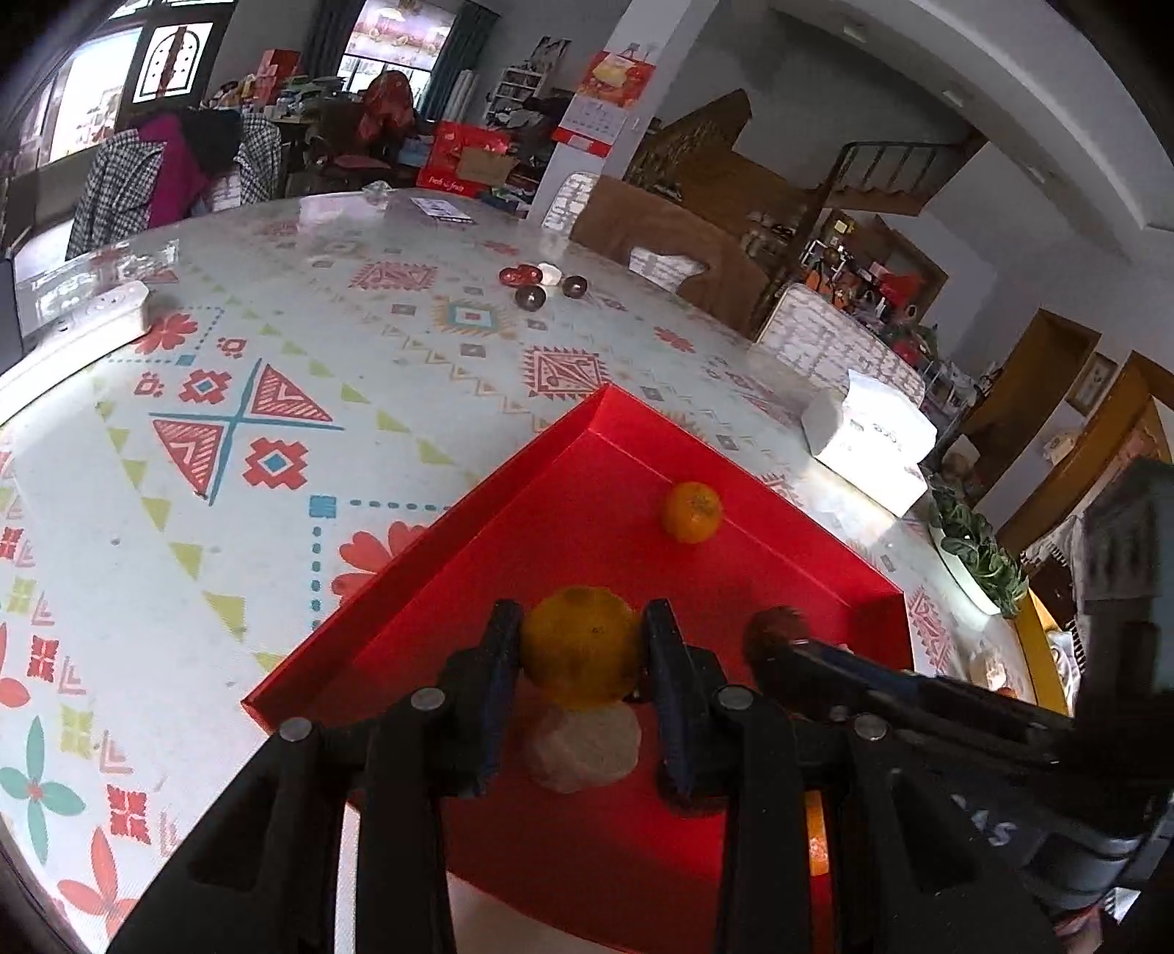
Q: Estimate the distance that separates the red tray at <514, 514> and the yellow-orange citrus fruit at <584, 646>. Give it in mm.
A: 101 mm.
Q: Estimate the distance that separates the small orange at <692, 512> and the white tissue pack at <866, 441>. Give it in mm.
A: 275 mm.
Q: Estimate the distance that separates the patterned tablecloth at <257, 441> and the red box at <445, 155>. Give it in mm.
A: 2669 mm.
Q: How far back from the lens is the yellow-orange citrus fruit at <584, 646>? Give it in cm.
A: 10.4 cm.
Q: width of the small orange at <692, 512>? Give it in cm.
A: 3.1 cm.
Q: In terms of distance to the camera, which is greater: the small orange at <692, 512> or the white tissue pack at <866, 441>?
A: The white tissue pack.
